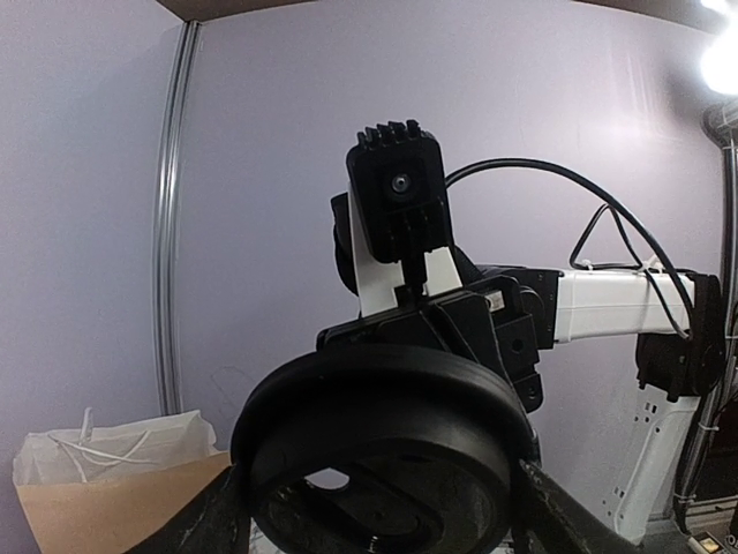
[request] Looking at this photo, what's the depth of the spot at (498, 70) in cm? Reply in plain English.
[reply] 54.0 centimetres from the camera.
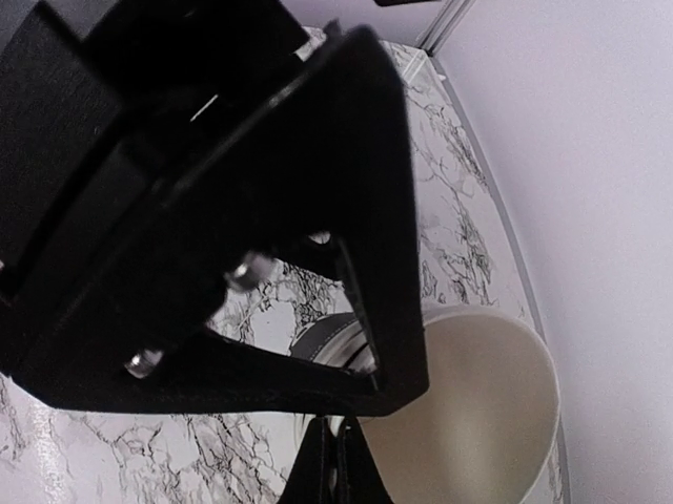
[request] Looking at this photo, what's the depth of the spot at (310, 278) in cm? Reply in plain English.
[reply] 34.6 centimetres from the camera.
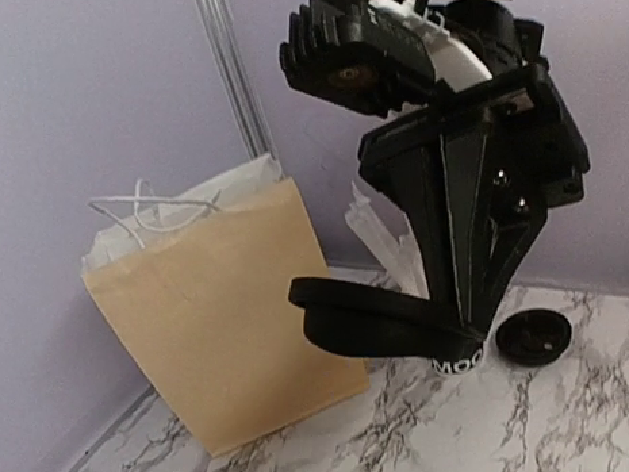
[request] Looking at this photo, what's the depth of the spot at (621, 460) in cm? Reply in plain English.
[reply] 31.5 centimetres from the camera.
